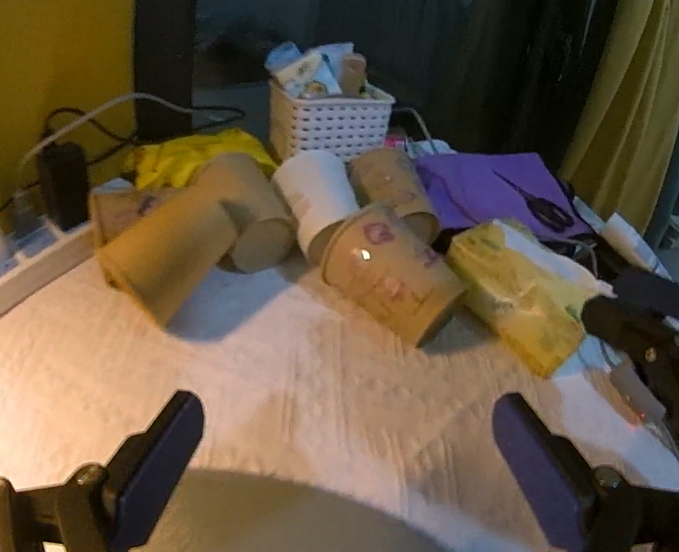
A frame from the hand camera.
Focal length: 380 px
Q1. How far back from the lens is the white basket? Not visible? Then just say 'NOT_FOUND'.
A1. 308 mm

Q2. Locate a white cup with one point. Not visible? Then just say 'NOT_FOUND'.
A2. (317, 192)

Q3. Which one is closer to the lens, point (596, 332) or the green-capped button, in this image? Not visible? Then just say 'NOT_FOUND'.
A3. NOT_FOUND

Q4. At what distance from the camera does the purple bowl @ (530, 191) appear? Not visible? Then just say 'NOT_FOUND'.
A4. NOT_FOUND

